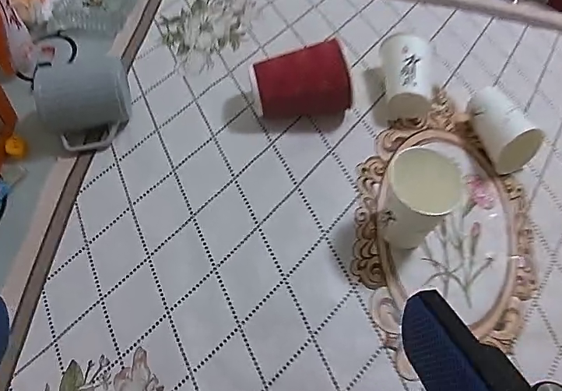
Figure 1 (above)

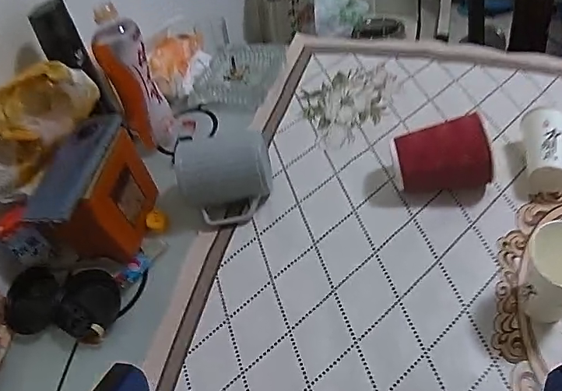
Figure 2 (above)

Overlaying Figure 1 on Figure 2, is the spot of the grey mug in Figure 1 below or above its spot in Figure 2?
above
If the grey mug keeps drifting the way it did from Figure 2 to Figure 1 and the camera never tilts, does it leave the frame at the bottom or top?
top
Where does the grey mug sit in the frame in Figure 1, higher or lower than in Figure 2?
higher
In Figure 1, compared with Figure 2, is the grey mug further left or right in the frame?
left
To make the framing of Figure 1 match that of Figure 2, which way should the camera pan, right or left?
left
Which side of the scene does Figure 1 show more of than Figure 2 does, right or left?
right
